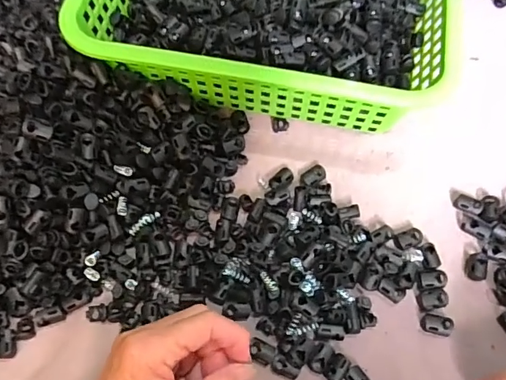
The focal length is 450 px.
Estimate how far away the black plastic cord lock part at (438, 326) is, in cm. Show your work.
Opposite edges: (419, 320), (453, 329)
Actual size ≈ 2.5 cm
Size in pixels = √((453 − 419)² + (329 − 320)²) = 35 px
Depth = focal length × actual size ÷ size in pixels = 450 × 2.5 ÷ 35 = 32.1 cm
